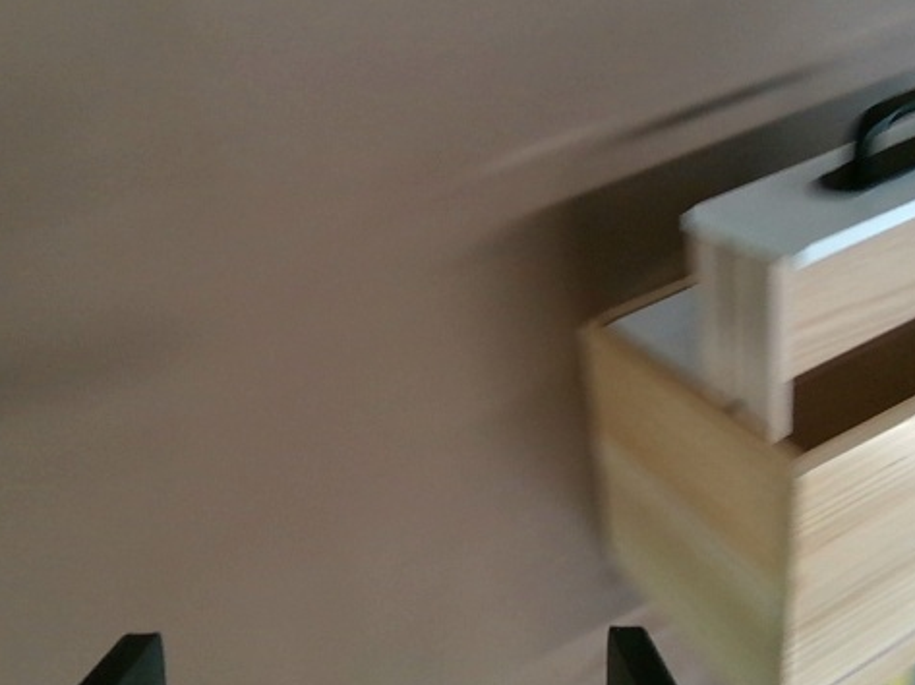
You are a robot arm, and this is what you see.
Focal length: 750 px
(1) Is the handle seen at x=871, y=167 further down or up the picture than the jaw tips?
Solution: Up
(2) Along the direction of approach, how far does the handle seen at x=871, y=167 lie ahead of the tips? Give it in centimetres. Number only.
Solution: 21.7
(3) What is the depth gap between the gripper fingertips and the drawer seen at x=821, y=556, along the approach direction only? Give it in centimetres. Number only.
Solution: 25.0
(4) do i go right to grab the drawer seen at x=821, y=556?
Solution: Yes
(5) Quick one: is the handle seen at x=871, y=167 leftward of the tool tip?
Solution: No
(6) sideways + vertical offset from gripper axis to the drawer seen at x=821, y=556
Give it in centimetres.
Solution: 22.6 to the right, then 7.0 down
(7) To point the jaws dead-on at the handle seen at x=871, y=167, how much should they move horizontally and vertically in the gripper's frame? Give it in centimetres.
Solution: 22.4 to the right, then 13.9 up
